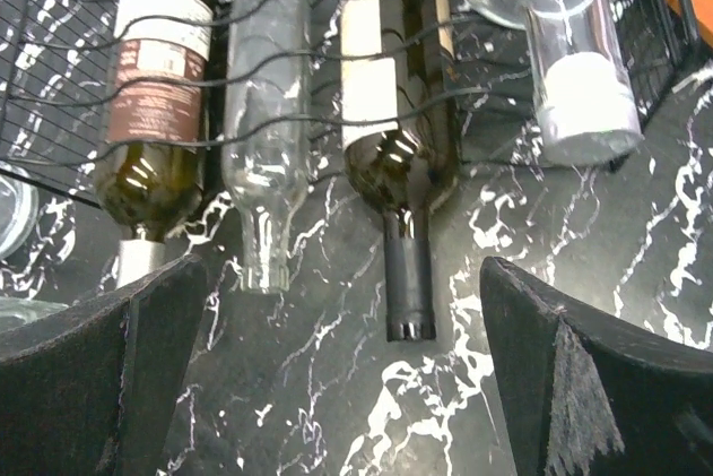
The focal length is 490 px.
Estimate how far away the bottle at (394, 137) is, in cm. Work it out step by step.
True size ≈ 7.0 cm
Edge pixels: (342, 138), (459, 136)
Apparent size = √((459 - 342)² + (138 - 136)²) = 117 px
Distance = focal length · true size / apparent size = 490 · 7.0 / 117 = 29.3 cm
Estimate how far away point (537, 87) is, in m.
0.191
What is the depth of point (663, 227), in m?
0.309
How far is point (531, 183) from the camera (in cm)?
33.6
